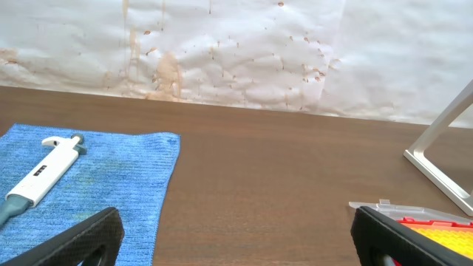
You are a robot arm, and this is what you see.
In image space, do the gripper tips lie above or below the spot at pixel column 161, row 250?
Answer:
Above.
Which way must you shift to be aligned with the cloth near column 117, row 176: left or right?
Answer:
Left.
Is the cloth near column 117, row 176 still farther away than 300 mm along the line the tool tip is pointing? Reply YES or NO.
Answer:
NO.
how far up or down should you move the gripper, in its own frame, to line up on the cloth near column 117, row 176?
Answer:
135 mm down.
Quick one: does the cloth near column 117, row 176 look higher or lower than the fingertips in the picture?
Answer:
Higher.
